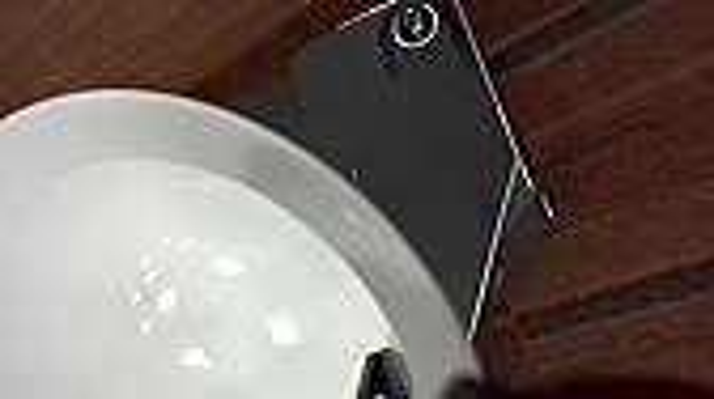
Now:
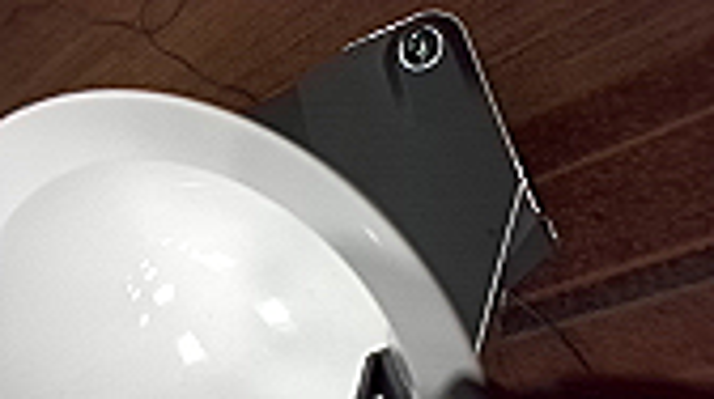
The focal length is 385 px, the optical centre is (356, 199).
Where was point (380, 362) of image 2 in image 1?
on the gripper
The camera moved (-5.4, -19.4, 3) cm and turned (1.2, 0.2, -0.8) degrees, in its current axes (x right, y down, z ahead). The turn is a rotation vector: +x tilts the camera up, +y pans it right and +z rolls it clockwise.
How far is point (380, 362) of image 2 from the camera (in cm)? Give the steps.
In image 1: it moves with the camera, so can't triangulate
Depth ≈ 12.2 cm
